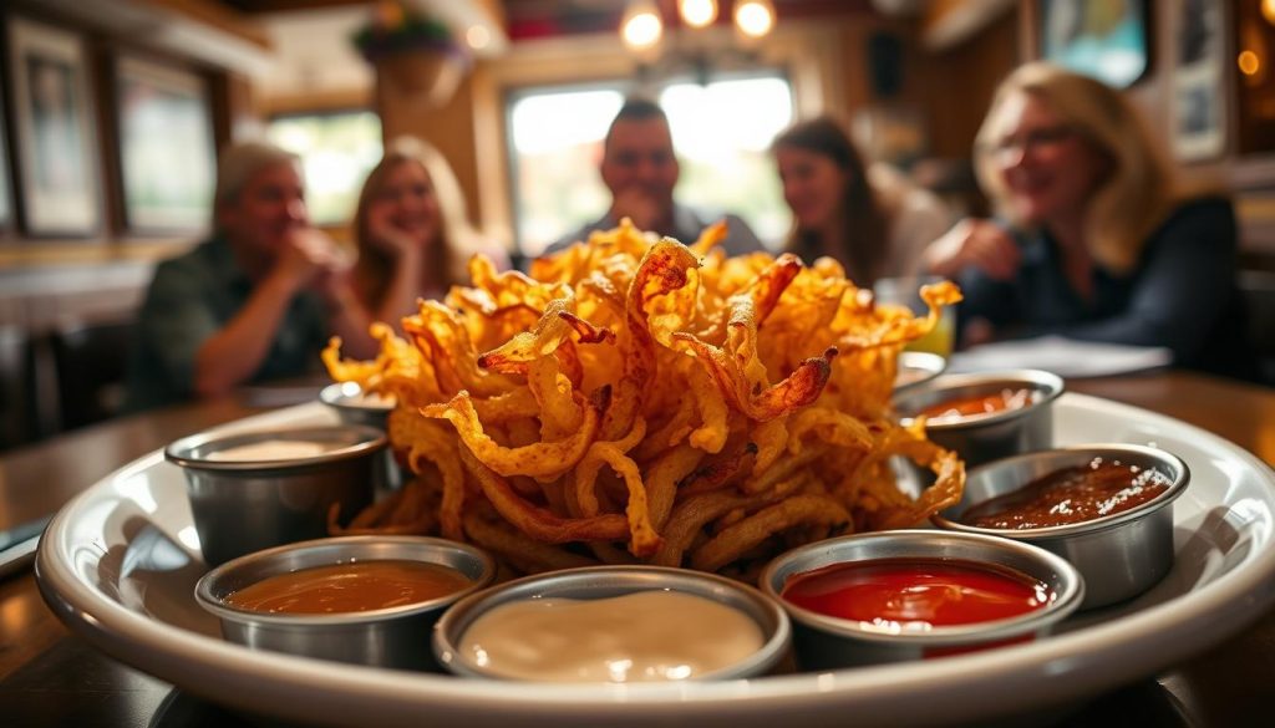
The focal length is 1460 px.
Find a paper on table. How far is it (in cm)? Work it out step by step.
Location: (1060, 357)
Opposite edges: (953, 357), (1172, 357)
Span in pixels = 1172 - 953 = 219 px
True span ≈ 23.5 cm
Depth = focal length * true span / span in pixels = 1460 * 23.5 / 219 = 156.7 cm
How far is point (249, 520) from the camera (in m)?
0.90
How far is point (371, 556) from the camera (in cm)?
84.4
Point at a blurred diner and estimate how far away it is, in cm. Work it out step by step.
Location: (1092, 230)
Opposite edges: (979, 128), (1255, 373)
Span in pixels = sqrt((1255 - 979)^2 + (373 - 128)^2) = 369 px
True span ≈ 50.3 cm
Depth = focal length * true span / span in pixels = 1460 * 50.3 / 369 = 199.0 cm
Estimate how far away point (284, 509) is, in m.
0.91
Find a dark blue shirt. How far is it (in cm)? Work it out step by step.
Location: (1136, 298)
Opposite edges: (965, 300), (1235, 290)
Span in pixels = sqrt((1235 - 965)^2 + (300 - 290)^2) = 270 px
True span ≈ 35.4 cm
Depth = focal length * true span / span in pixels = 1460 * 35.4 / 270 = 191.4 cm
